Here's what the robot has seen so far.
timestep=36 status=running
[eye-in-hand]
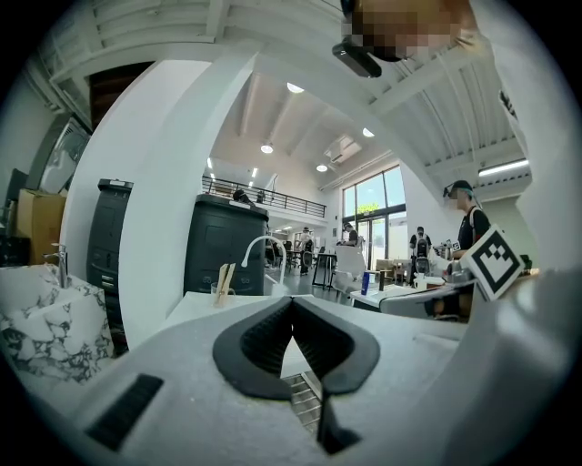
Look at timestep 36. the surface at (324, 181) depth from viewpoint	23.2 feet
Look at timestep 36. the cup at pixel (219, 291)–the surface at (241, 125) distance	20.6 feet
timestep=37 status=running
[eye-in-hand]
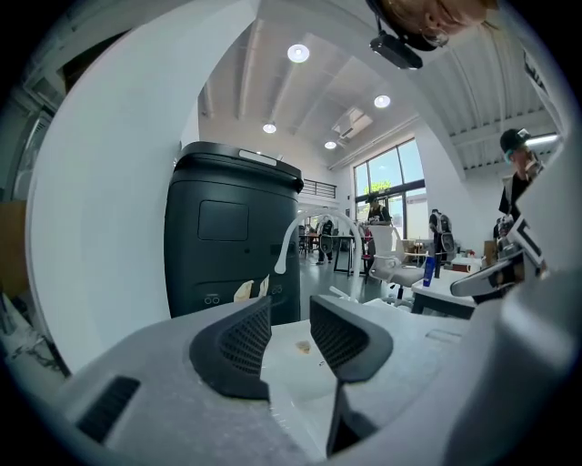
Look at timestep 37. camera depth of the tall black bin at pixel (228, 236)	1.3 feet
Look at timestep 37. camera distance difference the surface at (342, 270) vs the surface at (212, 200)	7.3 feet
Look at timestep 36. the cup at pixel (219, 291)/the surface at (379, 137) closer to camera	The cup at pixel (219, 291)
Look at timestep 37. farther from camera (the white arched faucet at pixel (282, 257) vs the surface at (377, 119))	The surface at (377, 119)
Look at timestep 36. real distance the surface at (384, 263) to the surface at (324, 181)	16.4 feet
